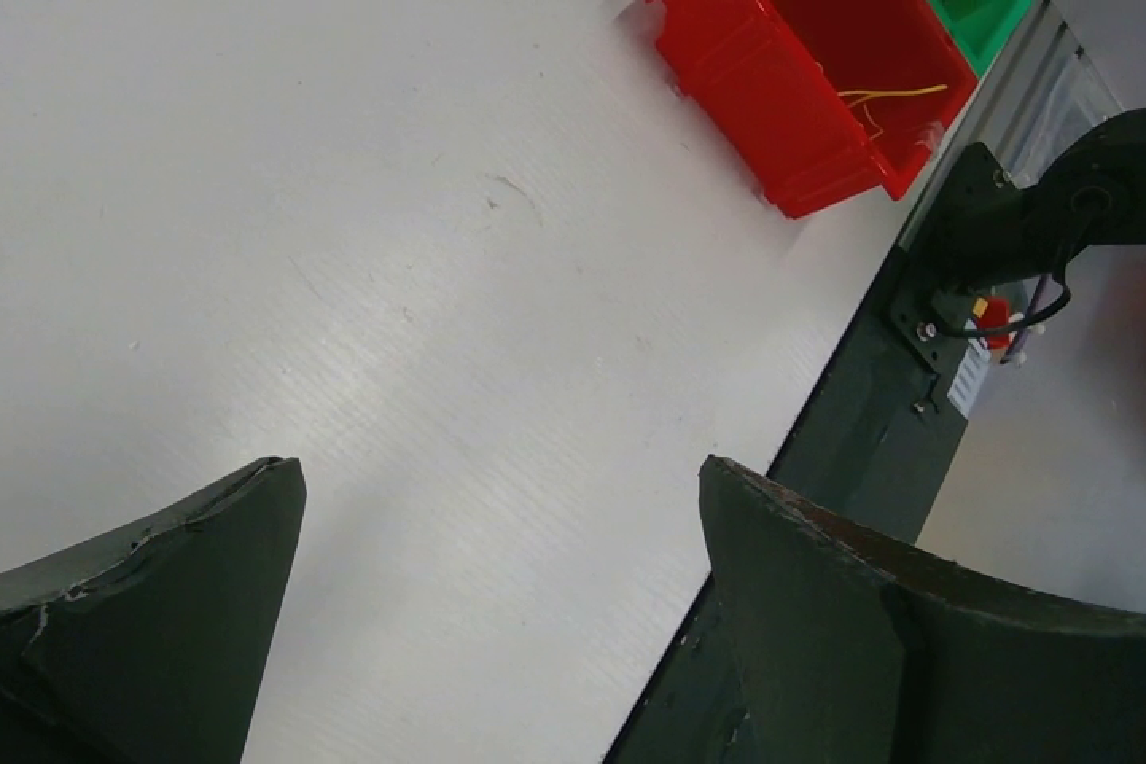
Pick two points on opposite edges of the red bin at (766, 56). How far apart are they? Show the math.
Real span ≈ 15.0 cm
Edge pixels: (704, 109), (960, 109)
Span in pixels = 960 − 704 = 256 px
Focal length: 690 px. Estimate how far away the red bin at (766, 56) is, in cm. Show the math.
Depth = focal length × real span ÷ span in pixels = 690 × 15.0 ÷ 256 = 40.4 cm
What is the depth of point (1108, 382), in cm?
60.1
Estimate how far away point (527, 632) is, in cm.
35.1
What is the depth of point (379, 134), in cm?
34.3
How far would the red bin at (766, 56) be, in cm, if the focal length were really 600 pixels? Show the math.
Depth = focal length × real span ÷ span in pixels = 600 × 15.0 ÷ 256 = 35.2 cm
